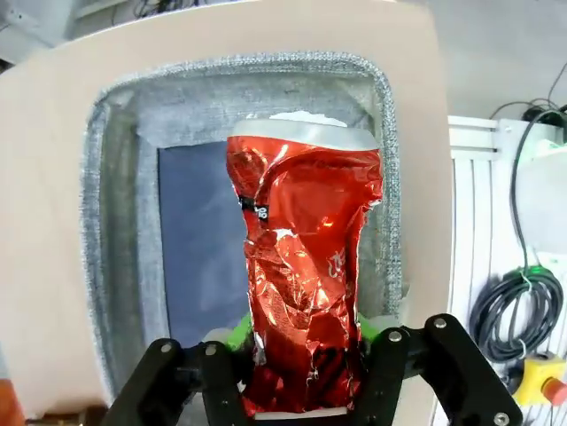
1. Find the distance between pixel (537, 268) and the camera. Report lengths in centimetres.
Somewhere near 35.7 cm.
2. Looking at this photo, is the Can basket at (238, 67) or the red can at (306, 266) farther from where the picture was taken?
I'd go with the Can basket.
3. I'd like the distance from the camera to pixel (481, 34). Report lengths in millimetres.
About 1008 mm from the camera.
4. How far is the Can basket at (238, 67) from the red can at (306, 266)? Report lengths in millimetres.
Just about 150 mm.
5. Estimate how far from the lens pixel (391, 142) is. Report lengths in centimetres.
That's 18.3 cm.
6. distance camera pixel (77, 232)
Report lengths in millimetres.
Depth: 300 mm.
